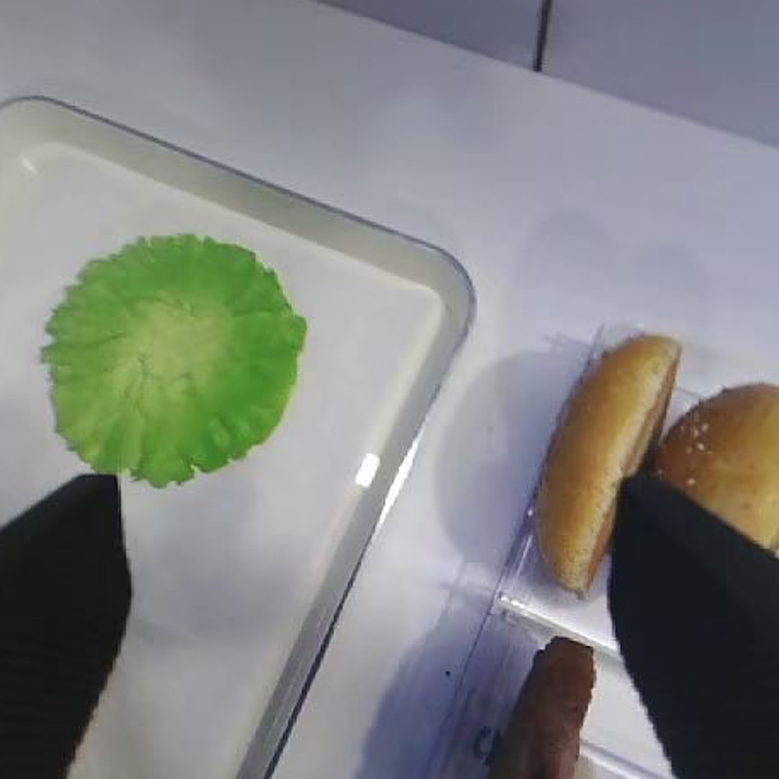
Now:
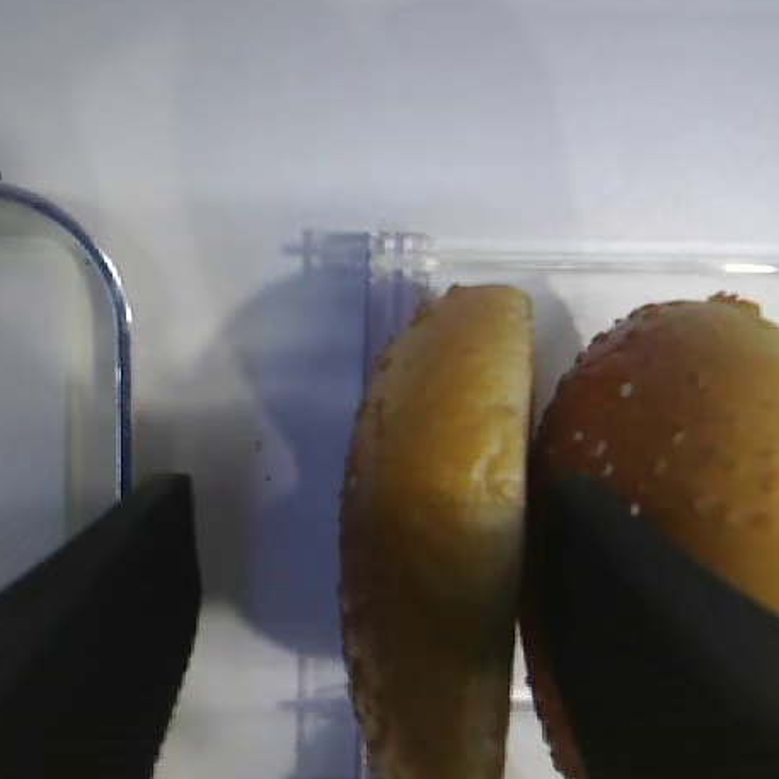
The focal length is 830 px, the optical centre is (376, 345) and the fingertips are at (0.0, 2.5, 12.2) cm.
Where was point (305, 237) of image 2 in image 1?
[557, 336]
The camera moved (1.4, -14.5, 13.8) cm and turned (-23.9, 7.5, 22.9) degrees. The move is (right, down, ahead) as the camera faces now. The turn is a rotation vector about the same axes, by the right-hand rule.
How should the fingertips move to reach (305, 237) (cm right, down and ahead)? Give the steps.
Same point in image 1: (557, 336)
Lens distortion: small
With the camera's turn undone = (557, 336) rotated by (23.9, -7.5, -22.9) degrees = (368, -78)
Disparity in y = -78 - 237 = -315 px
Pixels from centre = -78 - 345 = -423 px
Depth = (focal length × move down - pixels from centre × move ahead) / disparity = (830 × (-14.5) - (-423) × 13.8) / (-315) = (-12035 - (-5837.4)) / (-315) = -6197.6 / (-315) = 19.7 cm
Right of the camera = (x - centre x) × depth / focal length = (305 - 376) × 19.7 / 830 = -1.7 cm
Down from the camera = (y - centre y) × depth / focal length = (237 - 345) × 19.7 / 830 = -2.6 cm
From the fingertips = (right, down, depth) - fingertips = (-1.7, -2.6, 19.7) - (0.0, 2.5, 12.2) = (-1.7, -5.1, 7.5) cm
Is that point where the fingertips would close? no
